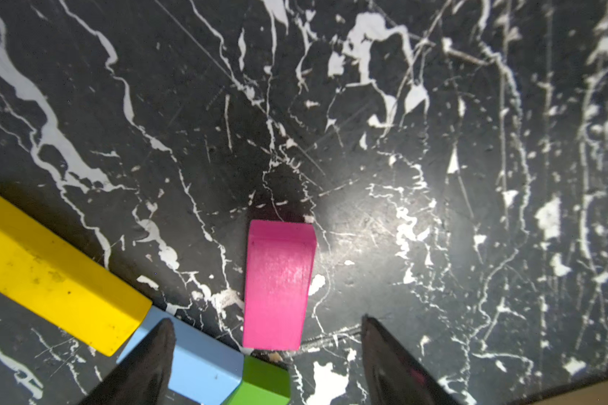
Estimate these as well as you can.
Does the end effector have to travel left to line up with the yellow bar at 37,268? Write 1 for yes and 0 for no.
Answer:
1
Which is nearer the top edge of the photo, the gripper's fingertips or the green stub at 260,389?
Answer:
The gripper's fingertips are nearer the top of the photo than the green stub at 260,389.
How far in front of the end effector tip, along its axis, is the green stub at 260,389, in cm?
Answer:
1.1cm or so.
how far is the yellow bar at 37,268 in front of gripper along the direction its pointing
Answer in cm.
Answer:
About 2.0cm along the axis.
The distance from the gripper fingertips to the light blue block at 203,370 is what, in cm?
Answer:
Approximately 5.9cm.
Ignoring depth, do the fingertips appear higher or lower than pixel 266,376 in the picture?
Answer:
In the picture, the fingertips appear higher than pixel 266,376.
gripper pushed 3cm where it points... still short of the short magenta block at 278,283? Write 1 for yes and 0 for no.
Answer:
0
